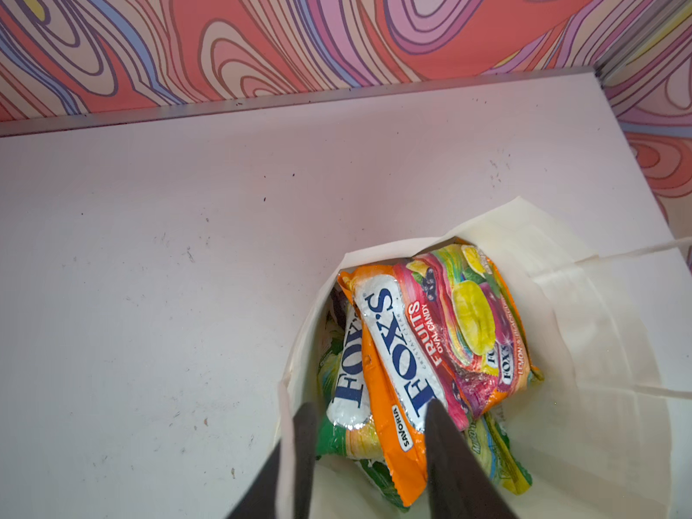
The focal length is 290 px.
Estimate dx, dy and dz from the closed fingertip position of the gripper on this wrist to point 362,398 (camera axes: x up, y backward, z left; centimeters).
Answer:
(-2.4, -7.2, -0.4)

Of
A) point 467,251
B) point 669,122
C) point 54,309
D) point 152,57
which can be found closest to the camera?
point 467,251

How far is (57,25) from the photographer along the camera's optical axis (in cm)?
36.4

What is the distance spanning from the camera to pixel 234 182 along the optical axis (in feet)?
1.460

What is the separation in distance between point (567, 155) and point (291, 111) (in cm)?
50.3

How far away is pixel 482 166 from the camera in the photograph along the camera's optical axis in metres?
0.486

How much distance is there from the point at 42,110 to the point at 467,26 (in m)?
0.662

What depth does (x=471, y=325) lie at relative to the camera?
0.566 ft

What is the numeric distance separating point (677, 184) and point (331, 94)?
0.682 meters

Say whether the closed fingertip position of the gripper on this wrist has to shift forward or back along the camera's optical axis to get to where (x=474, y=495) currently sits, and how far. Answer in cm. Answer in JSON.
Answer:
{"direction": "back", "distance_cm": 3.6}

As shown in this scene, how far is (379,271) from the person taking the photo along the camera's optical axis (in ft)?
0.616

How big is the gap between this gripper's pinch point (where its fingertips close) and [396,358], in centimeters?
7.3

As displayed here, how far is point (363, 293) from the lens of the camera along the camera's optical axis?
6.99 inches

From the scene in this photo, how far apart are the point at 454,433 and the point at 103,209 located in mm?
512

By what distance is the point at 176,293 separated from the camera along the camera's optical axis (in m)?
0.401

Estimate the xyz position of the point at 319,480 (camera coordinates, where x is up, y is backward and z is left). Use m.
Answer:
(-0.143, -0.206, 0.017)

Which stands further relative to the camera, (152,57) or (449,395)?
(152,57)

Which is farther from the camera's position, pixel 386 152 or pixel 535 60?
pixel 535 60

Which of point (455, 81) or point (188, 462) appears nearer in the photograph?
point (188, 462)

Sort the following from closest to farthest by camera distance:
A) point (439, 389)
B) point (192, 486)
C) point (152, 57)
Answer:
point (439, 389)
point (192, 486)
point (152, 57)

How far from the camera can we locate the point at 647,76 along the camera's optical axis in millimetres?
529

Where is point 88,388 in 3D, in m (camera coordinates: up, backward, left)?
(-0.142, -0.370, 0.304)

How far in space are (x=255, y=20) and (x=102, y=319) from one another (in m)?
0.414

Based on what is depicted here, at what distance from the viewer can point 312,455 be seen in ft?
0.286

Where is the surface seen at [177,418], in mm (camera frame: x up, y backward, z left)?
(-178, -368, 200)

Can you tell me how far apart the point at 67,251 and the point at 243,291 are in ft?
0.757

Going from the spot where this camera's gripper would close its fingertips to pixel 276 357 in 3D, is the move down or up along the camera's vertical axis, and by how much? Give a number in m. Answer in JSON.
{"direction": "down", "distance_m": 0.069}
